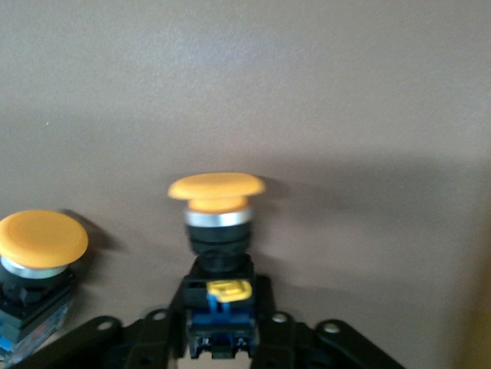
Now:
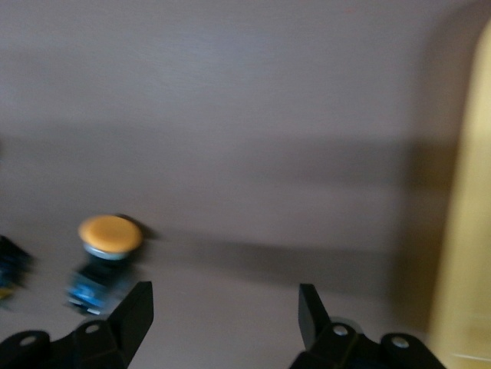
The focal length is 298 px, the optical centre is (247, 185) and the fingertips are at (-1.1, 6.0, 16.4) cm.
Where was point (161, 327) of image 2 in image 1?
out of view
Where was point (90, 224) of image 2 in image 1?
[8, 224]
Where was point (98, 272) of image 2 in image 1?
[15, 297]
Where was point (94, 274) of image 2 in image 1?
[8, 301]
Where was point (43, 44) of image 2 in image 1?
out of view
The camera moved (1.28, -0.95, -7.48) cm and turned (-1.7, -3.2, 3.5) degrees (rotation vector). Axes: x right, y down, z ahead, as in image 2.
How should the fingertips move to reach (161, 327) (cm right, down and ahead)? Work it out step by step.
In image 1: out of view, so can't triangulate
Depth by eye ≈ 26.7 cm
Right of the camera = (x - centre x) * depth / focal length = (161 - 247) * 26.7 / 298 = -7.7 cm
Down from the camera = (y - centre y) * depth / focal length = (327 - 185) * 26.7 / 298 = 12.7 cm
From the fingertips = (right, down, depth) - fingertips = (-7.7, 12.7, 26.7) - (-1.1, 6.0, 16.4) = (-6.6, 6.7, 10.3) cm
If I closed now, would that point be between the fingertips? no
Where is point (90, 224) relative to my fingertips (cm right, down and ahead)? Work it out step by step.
In image 1: (8, 224)
Lens distortion: small
Without the rotation = (8, 224) rotated by (1.7, 3.2, -3.5) degrees = (37, 227)
Parallax in x = 37 - 90 = -53 px
Pixels from centre = 37 - 247 = -210 px
Depth = (focal length * move right - pixels from centre * move ahead) / parallax = (298 * 1.28 - (-210) * (-7.48)) / (-53) = (381.44 - 1570.8) / (-53) = -1189.36 / (-53) = 22.4 cm
Right of the camera ≈ -11.9 cm
Down from the camera ≈ 3.0 cm
From the fingertips = (right, down, depth) - fingertips = (-11.9, 3.0, 22.4) - (-1.1, 6.0, 16.4) = (-10.8, -3.0, 6.0) cm
If I closed now, would that point be between the fingertips? no
